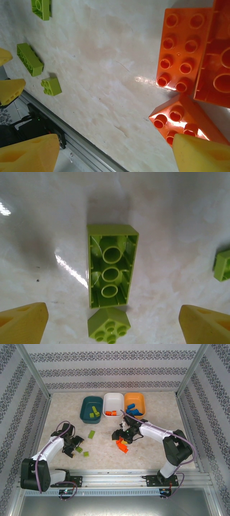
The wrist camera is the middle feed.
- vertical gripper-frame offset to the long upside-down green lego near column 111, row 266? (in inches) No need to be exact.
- up 1 in
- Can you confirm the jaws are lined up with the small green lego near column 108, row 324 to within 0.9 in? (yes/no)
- no
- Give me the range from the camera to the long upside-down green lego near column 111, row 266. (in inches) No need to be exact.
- 4 in
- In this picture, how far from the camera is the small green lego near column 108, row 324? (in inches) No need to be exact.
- 5 in
